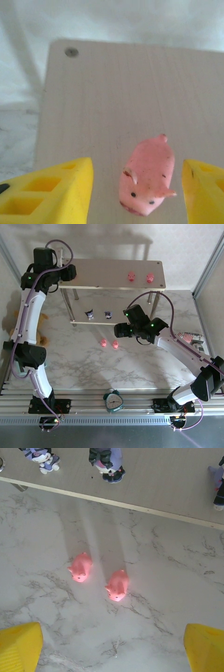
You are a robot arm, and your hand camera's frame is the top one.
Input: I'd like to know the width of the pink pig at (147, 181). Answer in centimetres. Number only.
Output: 3.3
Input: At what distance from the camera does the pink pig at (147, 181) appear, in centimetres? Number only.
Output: 10.4
